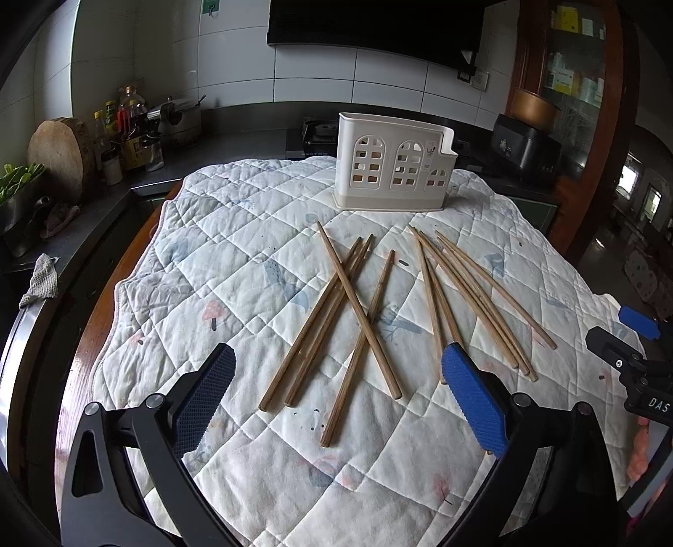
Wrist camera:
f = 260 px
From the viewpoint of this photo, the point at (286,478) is 131 mm away.
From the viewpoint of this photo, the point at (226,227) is 340 mm away.
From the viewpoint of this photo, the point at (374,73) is 859 mm away.
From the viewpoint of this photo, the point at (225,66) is 723 mm away.
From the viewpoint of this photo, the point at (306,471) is 138 mm away.
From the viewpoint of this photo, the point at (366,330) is 217 mm away.
